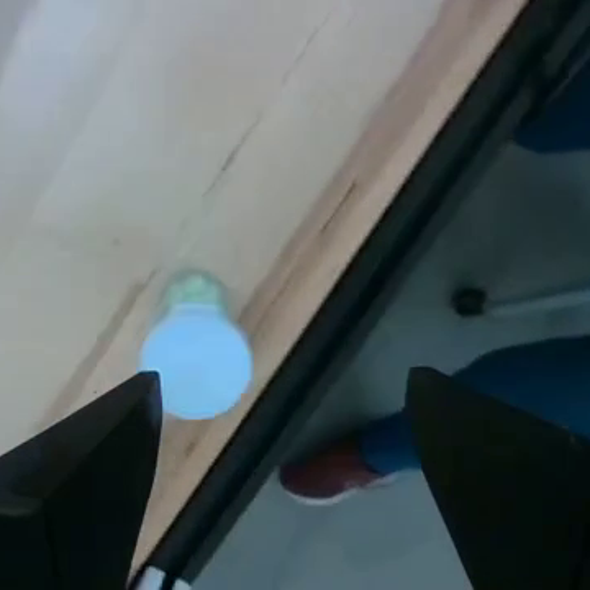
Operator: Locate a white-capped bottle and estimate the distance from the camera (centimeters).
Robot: (194, 353), 12.4 cm
